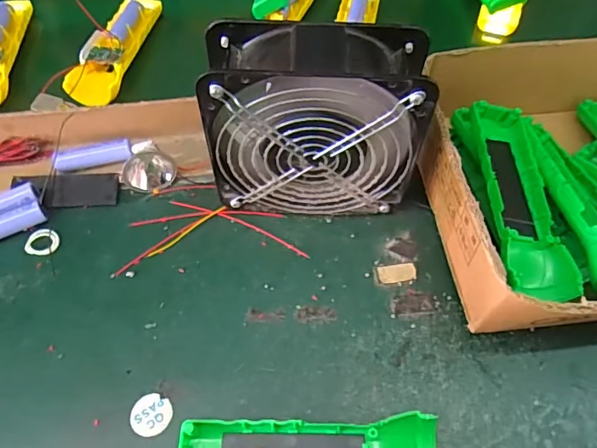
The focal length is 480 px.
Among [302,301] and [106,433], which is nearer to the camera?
[106,433]

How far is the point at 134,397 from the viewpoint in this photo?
13.19 inches

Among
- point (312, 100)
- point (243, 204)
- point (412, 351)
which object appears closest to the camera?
point (312, 100)

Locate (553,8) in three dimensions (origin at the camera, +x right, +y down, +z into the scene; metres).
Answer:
(0.495, -0.418, 0.934)

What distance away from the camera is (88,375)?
343 mm

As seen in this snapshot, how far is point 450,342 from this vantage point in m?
0.36

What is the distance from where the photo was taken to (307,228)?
40.5cm

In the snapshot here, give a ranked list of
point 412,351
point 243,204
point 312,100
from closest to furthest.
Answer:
point 312,100 < point 412,351 < point 243,204

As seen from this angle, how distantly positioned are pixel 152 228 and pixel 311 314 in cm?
15.2

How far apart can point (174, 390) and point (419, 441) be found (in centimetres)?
16.9

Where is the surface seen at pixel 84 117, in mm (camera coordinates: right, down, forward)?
(-183, -91, 413)

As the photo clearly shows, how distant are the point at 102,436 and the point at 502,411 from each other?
271mm

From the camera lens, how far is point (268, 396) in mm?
336

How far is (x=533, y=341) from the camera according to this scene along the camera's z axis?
1.163ft

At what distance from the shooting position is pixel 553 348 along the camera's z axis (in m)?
0.35

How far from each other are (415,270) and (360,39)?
7.02 inches

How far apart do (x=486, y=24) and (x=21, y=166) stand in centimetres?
50.6

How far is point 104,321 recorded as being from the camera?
0.36m

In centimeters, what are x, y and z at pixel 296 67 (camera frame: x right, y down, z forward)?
(-0.1, -9.4, 29.0)

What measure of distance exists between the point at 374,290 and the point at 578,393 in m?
0.16

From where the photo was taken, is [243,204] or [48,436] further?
[243,204]

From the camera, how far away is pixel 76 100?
47.9 cm

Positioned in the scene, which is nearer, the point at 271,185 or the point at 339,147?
the point at 339,147
